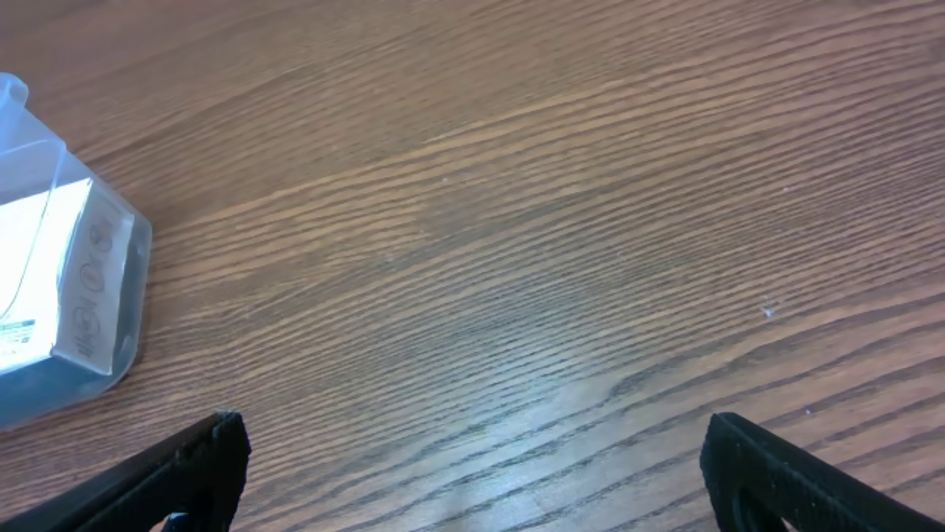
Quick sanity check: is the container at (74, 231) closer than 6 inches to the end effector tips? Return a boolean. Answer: False
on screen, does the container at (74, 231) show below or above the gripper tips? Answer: Above
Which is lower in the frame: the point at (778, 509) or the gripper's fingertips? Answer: The point at (778, 509)
